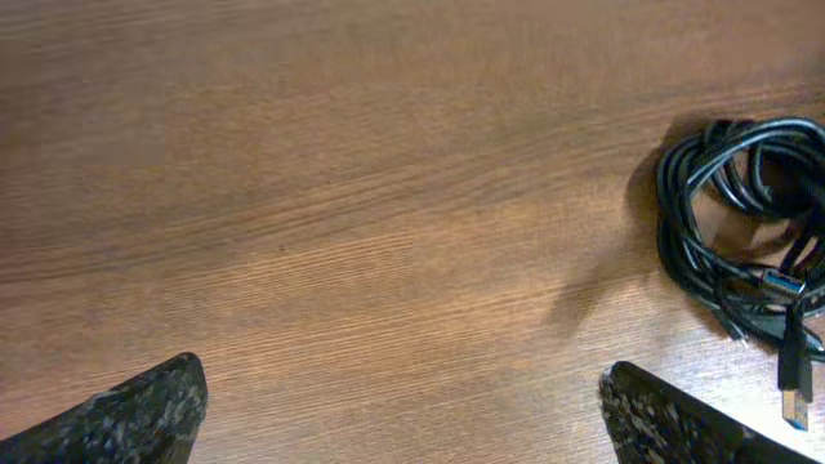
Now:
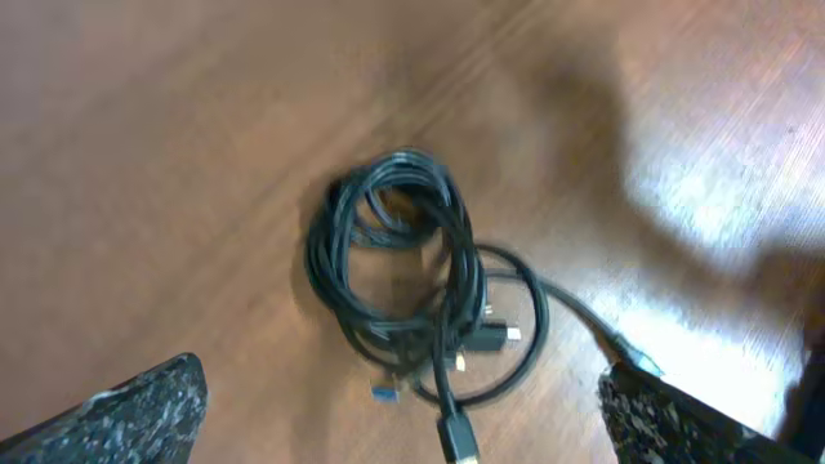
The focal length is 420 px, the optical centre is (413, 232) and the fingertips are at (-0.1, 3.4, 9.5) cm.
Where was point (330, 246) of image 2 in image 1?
[695, 166]
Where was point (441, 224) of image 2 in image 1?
[813, 208]
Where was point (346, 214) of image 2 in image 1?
[724, 150]
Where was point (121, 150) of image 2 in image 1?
out of view
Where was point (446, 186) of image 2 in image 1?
out of view
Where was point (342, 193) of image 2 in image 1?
[735, 130]
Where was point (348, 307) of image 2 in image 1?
[683, 221]
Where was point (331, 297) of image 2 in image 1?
[672, 205]
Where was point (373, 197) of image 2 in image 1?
[761, 151]
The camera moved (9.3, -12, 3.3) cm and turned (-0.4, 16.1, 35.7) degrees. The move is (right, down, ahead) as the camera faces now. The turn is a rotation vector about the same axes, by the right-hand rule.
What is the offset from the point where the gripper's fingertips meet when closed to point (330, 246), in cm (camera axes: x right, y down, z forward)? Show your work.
Match in image 1: (695, 166)
Lens distortion: small
Without the rotation = (695, 166) rotated by (0.4, -16.1, -35.7) degrees = (476, 68)
Parallax in y = 68 − 246 = -178 px
Pixels from centre = 68 − 232 = -164 px
Depth = (focal length × move down − pixels from centre × move ahead) / parallax = (420 × (-12) − (-164) × 3.3) / (-178) = (-5040 − (-541.2)) / (-178) = -4498.8 / (-178) = 25.3 cm
Right of the camera = (x − centre x) × depth / focal length = (330 − 413) × 25.3 / 420 = -5.0 cm
Down from the camera = (y − centre y) × depth / focal length = (246 − 232) × 25.3 / 420 = 0.8 cm
From the fingertips = (right, down, depth) − fingertips = (-5.0, 0.8, 25.3) − (-0.1, 3.4, 9.5) = (-4.9, -2.6, 15.8) cm
If I closed now, would that point be between the fingertips? no
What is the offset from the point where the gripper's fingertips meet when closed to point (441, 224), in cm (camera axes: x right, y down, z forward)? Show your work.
Match in image 1: (813, 208)
Lens distortion: small
Without the rotation = (813, 208) rotated by (0.4, -16.1, -35.7) degrees = (568, 51)
Parallax in y = 51 − 224 = -173 px
Pixels from centre = 51 − 232 = -181 px
Depth = (focal length × move down − pixels from centre × move ahead) / parallax = (420 × (-12) − (-181) × 3.3) / (-173) = (-5040 − (-597.3)) / (-173) = -4442.7 / (-173) = 25.7 cm
Right of the camera = (x − centre x) × depth / focal length = (441 − 413) × 25.7 / 420 = 1.7 cm
Down from the camera = (y − centre y) × depth / focal length = (224 − 232) × 25.7 / 420 = -0.5 cm
From the fingertips = (right, down, depth) − fingertips = (1.7, -0.5, 25.7) − (-0.1, 3.4, 9.5) = (1.8, -3.9, 16.2) cm
If I closed now, would that point be between the fingertips? no
